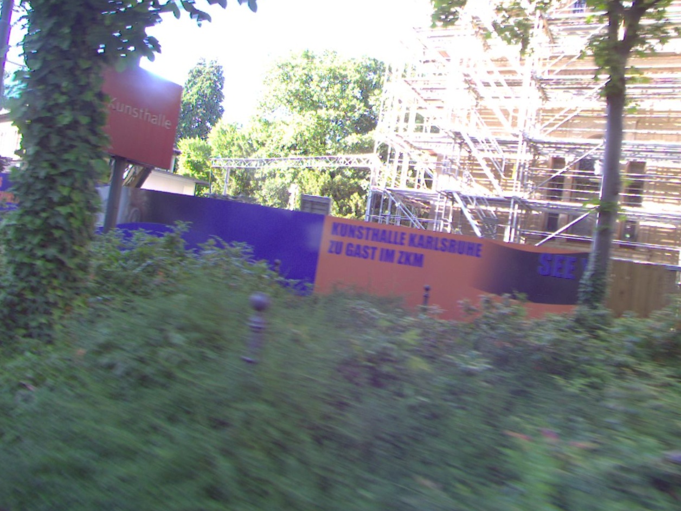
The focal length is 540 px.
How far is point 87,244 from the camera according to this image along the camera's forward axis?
4478 millimetres

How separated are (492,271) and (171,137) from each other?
5.83m

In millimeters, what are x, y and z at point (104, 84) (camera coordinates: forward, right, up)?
(4271, -1806, 1276)

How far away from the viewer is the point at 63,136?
13.8ft

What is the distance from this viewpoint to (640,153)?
54.7 feet

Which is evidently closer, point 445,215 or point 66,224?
point 66,224

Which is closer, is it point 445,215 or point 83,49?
point 83,49

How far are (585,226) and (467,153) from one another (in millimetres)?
5277

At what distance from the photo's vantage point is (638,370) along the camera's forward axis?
4.53 metres

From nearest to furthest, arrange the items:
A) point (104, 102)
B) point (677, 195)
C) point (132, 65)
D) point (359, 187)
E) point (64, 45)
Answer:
point (64, 45) < point (104, 102) < point (132, 65) < point (677, 195) < point (359, 187)

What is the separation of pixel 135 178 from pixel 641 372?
17356mm

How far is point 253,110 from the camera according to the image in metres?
52.1

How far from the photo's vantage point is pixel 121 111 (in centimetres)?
839

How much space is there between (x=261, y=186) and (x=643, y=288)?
4016cm

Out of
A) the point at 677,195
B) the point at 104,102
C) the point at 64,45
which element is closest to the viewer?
the point at 64,45

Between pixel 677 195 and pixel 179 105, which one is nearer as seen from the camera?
pixel 179 105

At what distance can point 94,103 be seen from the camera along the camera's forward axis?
14.2ft

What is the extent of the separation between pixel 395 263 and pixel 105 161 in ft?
18.9

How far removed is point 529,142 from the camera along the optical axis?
17.3 meters

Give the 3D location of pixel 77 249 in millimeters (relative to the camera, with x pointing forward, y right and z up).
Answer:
(4393, -2055, 50)

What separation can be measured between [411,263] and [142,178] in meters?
12.4

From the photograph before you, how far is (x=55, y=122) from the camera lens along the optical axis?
13.4ft

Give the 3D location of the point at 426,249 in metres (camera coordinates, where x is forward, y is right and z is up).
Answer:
(9.27, 1.53, 0.11)
